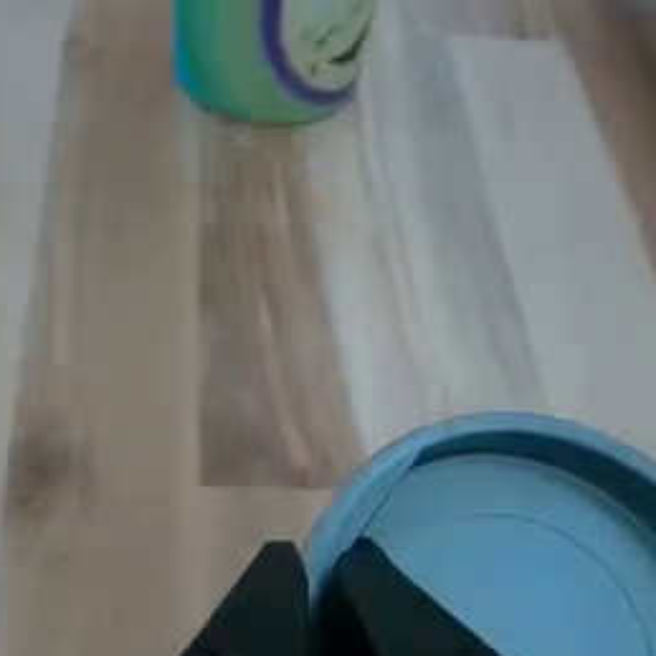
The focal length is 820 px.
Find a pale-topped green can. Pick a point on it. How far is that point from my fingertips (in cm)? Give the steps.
Where the fingertips would meet: at (304, 578), depth ≈ 10.9 cm
Pale-topped green can: at (269, 31), depth ≈ 22.5 cm
Ahead = object depth − fingertip depth = 22.5 − 10.9 = 11.6 cm
Right of the fingertips ≈ 0.2 cm
Down from the fingertips ≈ -13.2 cm
Straight-line distance = √(ahead² + right² + down²) = √(11.6² + 0.2² + (-13.2)²) = 17.6 cm
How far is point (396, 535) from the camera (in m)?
0.110
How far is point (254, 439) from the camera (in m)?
0.184
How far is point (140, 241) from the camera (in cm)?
21.2
